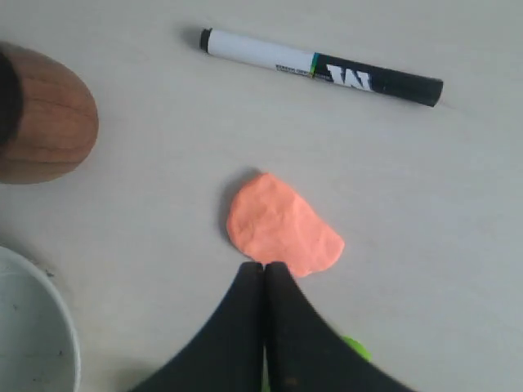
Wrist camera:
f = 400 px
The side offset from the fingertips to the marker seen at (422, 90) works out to 9.4 centimetres right.
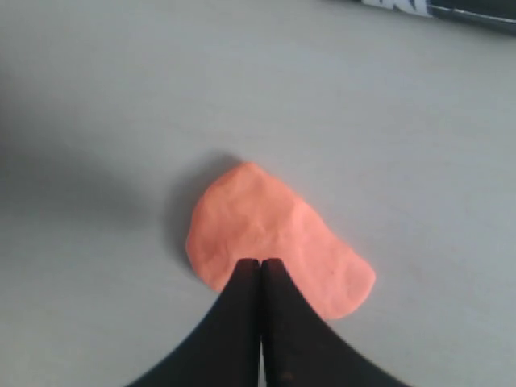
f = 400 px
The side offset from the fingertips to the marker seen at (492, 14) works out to 7.6 centimetres right.
